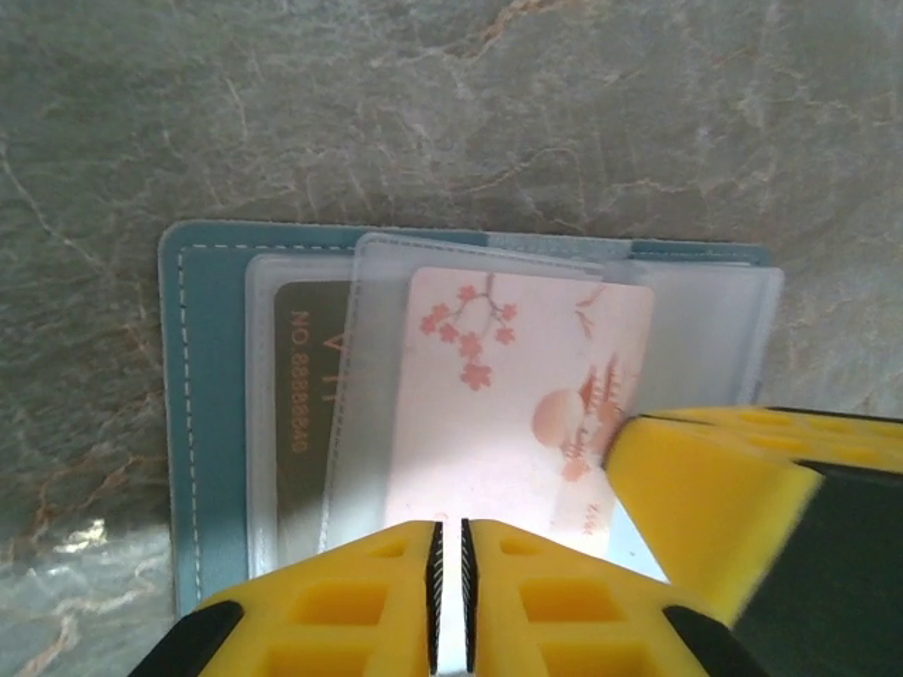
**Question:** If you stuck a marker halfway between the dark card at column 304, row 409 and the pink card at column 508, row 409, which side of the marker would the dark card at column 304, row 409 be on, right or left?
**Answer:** Left.

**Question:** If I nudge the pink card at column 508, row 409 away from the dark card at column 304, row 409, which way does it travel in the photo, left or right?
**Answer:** Right.

